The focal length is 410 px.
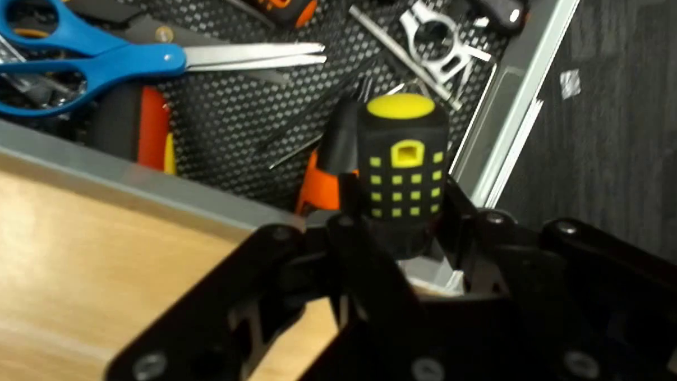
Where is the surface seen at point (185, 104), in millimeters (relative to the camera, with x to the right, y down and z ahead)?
(-93, -53, 253)

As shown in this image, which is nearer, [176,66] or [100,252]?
[100,252]

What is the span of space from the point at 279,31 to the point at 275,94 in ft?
0.119

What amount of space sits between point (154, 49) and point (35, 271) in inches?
5.04

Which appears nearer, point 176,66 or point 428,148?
point 428,148

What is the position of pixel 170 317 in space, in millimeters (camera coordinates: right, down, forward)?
(-34, 26, 84)

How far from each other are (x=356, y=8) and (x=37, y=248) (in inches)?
7.97

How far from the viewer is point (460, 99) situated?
0.264 metres

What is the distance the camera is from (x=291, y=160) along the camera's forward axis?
0.263 m

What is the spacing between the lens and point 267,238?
11.4cm

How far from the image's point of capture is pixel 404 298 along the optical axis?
3.30 inches

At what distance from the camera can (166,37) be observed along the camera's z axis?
0.234 metres

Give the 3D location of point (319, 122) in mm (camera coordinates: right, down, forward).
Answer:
(-12, -43, 259)

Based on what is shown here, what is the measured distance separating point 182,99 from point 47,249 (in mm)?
123

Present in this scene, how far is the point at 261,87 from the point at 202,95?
1.42 inches

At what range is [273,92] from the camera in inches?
9.98

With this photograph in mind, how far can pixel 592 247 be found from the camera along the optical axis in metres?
0.107

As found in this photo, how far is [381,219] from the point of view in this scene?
0.474ft

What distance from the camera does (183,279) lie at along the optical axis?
16.3 centimetres

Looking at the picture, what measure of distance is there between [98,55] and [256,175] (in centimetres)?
10.8

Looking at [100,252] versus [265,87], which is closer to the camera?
[100,252]
